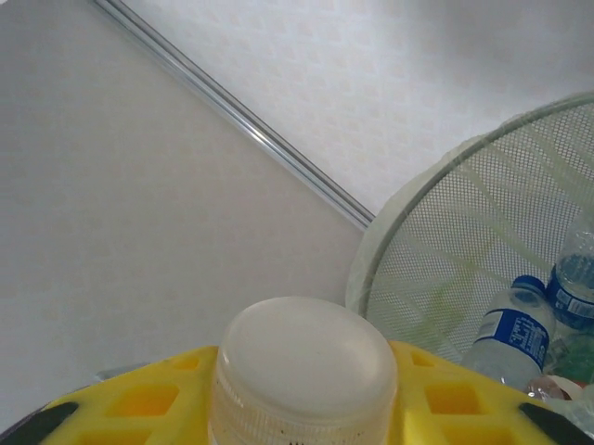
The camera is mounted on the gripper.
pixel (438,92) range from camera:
54.9 centimeters
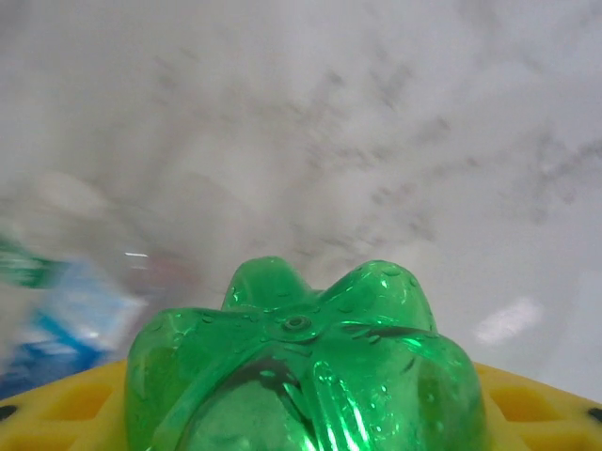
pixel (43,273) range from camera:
16.5 centimeters
